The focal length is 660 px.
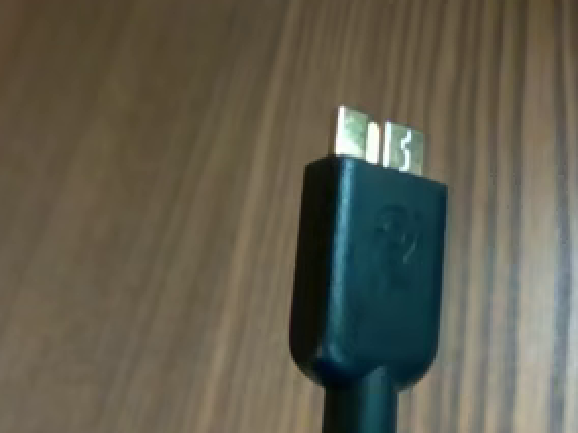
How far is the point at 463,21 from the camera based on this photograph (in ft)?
0.93

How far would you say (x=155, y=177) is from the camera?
0.883 feet

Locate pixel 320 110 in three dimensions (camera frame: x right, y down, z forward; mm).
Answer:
(14, -43, 273)

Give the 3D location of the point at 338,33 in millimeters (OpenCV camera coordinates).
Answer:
(22, -79, 287)

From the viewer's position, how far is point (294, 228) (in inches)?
10.01

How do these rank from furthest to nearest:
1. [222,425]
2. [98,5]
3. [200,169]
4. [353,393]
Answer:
[98,5], [200,169], [222,425], [353,393]

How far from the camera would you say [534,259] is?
239mm

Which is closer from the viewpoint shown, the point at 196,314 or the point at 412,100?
the point at 196,314

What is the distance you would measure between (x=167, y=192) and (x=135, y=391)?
7.7 cm

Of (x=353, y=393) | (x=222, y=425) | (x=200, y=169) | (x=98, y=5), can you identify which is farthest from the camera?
(x=98, y=5)

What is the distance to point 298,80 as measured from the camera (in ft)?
0.92

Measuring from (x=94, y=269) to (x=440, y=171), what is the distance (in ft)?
0.45

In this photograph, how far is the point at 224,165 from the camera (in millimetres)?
268

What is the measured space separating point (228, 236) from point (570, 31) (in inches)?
6.67

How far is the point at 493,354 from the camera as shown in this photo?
22.8cm

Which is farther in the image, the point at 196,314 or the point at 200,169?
the point at 200,169

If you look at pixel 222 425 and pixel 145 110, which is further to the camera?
pixel 145 110

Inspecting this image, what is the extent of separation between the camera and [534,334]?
229 millimetres

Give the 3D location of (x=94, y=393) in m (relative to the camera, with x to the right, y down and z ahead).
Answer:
(-0.068, 0.063, 0.239)

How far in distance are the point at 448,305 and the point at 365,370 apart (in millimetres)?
169

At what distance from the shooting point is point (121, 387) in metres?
0.24

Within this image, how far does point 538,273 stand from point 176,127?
0.15 meters
